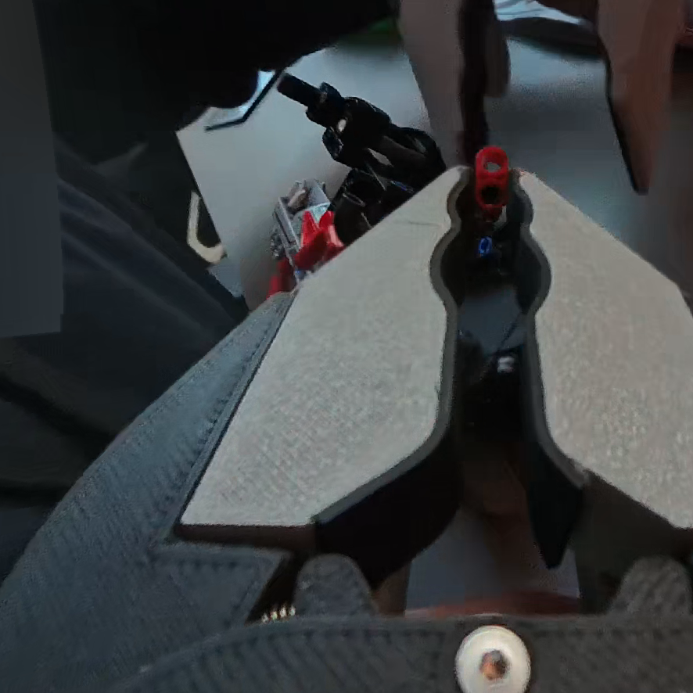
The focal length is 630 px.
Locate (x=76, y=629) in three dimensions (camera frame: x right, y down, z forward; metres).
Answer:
(-0.022, 0.024, 0.068)

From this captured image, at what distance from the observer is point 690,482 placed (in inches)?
2.57

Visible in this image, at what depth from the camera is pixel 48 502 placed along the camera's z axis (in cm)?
23.0

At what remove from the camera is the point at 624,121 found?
0.148m

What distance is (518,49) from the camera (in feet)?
1.091

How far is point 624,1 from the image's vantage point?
14.2cm

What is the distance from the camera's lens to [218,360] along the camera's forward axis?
9.1 centimetres

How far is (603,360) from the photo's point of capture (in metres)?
0.080

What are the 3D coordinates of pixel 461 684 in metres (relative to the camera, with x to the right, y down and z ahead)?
(0.010, 0.026, 0.054)

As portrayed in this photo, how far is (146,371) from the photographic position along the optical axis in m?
0.273

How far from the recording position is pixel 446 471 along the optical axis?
78 millimetres
